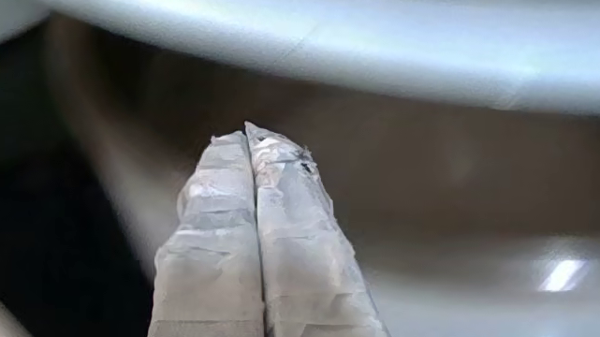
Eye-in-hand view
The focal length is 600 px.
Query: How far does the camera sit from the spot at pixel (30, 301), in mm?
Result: About 274 millimeters from the camera.
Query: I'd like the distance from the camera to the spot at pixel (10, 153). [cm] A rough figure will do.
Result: Looks like 35 centimeters.
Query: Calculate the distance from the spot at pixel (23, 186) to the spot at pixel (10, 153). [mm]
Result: 33 millimeters
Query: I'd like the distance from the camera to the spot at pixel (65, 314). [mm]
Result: Close to 269 millimeters.
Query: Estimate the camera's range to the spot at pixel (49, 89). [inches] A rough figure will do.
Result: The camera is 15 inches from the spot at pixel (49, 89).
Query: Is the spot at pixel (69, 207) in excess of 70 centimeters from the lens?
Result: No.
